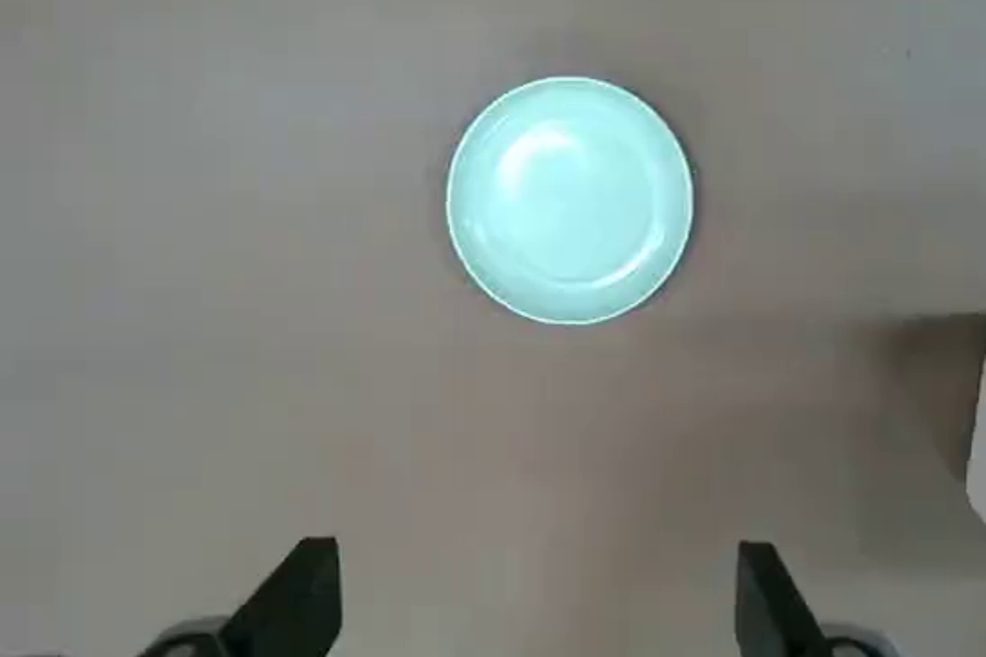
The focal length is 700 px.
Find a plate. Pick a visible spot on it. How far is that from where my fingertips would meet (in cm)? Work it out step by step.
Where the fingertips would meet: pixel (541, 553), depth ≈ 15.6 cm
Plate: pixel (569, 177), depth ≈ 58.0 cm
Ahead = object depth - fingertip depth = 58.0 - 15.6 = 42.4 cm
Right of the fingertips ≈ 0.0 cm
Down from the fingertips ≈ -17.5 cm
Total distance = √(ahead² + right² + down²) = √(42.4² + 0.0² + (-17.5)²) = 45.9 cm
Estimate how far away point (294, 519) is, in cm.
68.0
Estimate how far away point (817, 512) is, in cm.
65.1
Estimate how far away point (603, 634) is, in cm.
69.4
